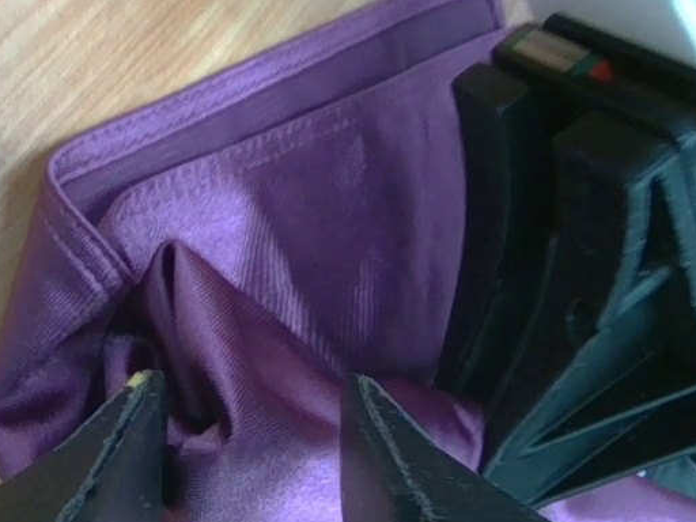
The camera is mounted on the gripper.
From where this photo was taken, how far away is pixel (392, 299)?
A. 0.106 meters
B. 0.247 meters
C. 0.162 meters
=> B
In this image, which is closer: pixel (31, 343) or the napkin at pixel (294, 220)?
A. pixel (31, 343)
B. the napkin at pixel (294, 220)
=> A
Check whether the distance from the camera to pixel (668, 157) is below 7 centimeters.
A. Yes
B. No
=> B
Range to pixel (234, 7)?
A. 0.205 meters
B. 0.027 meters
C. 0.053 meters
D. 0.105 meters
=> A
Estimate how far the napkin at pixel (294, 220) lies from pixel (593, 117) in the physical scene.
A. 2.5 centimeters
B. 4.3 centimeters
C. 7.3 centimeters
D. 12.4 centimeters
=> C
